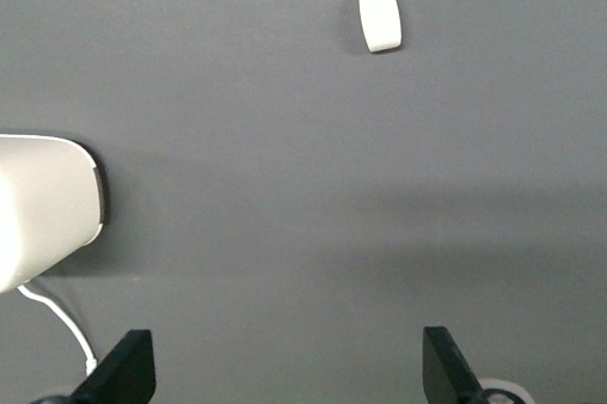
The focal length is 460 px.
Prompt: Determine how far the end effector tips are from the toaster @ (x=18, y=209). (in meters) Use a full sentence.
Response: The toaster @ (x=18, y=209) is located 0.363 m from the end effector's fingertips.

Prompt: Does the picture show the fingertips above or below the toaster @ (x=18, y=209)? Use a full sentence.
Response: The fingertips appear below the toaster @ (x=18, y=209) in the picture.

